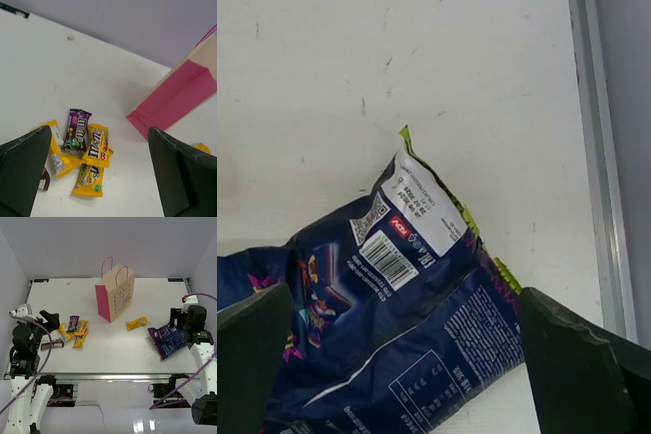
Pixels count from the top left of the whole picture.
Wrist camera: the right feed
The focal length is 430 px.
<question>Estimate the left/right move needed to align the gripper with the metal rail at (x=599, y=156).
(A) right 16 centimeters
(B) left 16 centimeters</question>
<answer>(A)</answer>
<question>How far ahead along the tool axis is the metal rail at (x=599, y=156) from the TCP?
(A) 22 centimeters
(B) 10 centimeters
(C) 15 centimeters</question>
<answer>(A)</answer>
